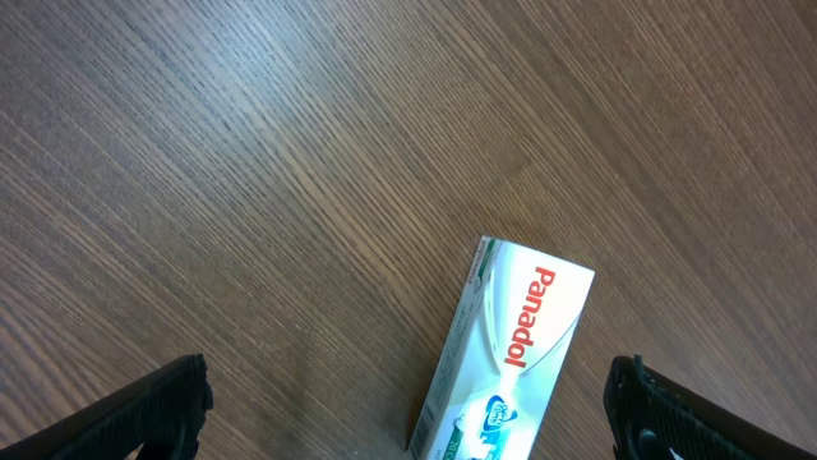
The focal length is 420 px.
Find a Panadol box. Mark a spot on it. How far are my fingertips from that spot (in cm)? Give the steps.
Where the fingertips would meet: at (405, 377), depth ≈ 9.5 cm
Panadol box: at (526, 289), depth ≈ 19.0 cm
Ahead = object depth - fingertip depth = 19.0 - 9.5 = 9.5 cm
Right of the fingertips ≈ 5.4 cm
Down from the fingertips ≈ -0.7 cm
Total distance = √(ahead² + right² + down²) = √(9.5² + 5.4² + (-0.7)²) = 10.9 cm
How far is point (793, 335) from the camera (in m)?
0.251
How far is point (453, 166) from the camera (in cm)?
20.4
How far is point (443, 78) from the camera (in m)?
0.200
